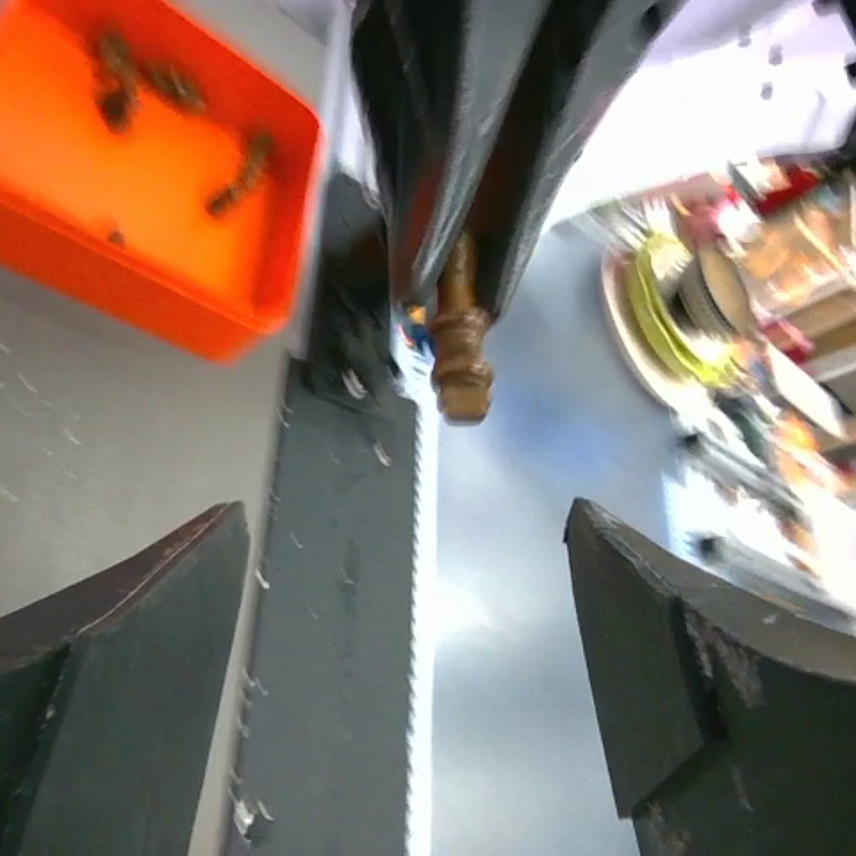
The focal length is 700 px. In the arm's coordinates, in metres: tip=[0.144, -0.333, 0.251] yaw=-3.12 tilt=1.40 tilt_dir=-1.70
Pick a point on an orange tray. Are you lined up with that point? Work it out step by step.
Orange tray: at (20, 125)
Where the gripper would land, going straight down: (74, 657)
Offset right in the picture ≈ -0.089 m
Offset up in the picture ≈ 0.273 m
Picture right, in the arm's axes = (cos(yaw), sin(yaw)) = (cos(-3.12), sin(-3.12)) = (-1.000, -0.022)
Picture up, in the arm's axes = (-sin(yaw), cos(yaw)) = (0.022, -1.000)
Move = offset right × picture right + offset up × picture up = -0.089 × (-1.000, -0.022) + 0.273 × (0.022, -1.000) = (0.095, -0.271) m
Goal = tip + move = (0.144, -0.333) + (0.095, -0.271) = (0.239, -0.604) m
Distance to move = √(0.095² + (-0.271)²) = 0.287 m
Lined up (within 0.02 m)? 0.287 ≥ 0.02, so no
